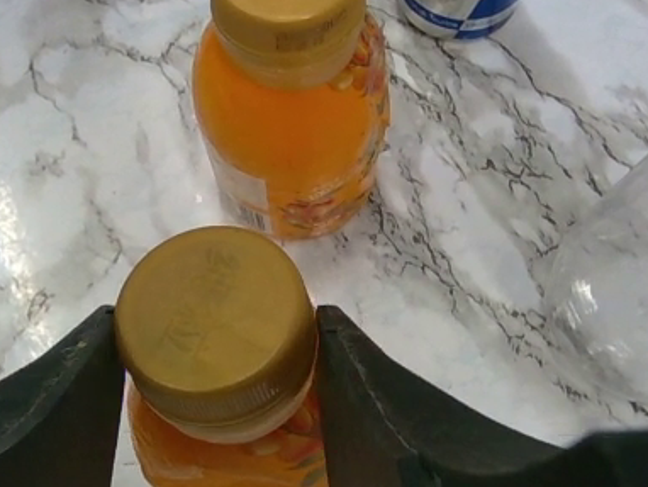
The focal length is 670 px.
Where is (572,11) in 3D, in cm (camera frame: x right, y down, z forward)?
(10.8, -10.2, 30.4)

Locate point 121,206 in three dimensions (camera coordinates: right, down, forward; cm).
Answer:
(-8.3, -1.5, 26.6)

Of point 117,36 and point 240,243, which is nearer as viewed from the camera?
point 240,243

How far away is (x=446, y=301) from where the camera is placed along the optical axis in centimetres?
25.6

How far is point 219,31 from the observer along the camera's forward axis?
0.559ft

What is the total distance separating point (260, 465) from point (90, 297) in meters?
0.13

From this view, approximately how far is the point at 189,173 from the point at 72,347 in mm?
166

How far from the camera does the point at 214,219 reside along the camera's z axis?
0.27m

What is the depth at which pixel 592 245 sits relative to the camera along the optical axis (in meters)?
0.23

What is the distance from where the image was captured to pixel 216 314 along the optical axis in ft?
0.42

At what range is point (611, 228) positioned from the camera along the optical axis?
0.21 m

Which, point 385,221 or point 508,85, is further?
point 508,85

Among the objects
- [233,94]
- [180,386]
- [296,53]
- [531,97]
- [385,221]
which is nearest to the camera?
[180,386]

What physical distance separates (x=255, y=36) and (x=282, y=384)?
8.5cm

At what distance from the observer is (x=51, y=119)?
279 mm

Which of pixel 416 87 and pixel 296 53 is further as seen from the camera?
pixel 416 87

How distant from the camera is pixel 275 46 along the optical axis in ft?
0.53

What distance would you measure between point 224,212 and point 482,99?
0.387 ft

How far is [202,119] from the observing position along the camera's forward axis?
0.21 m

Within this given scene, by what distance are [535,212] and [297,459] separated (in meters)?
0.16

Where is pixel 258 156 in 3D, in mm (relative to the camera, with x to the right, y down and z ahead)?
(-20, -26, 199)

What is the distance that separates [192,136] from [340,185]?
8.8 cm

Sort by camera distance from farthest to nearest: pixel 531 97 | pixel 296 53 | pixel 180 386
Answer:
pixel 531 97 → pixel 296 53 → pixel 180 386
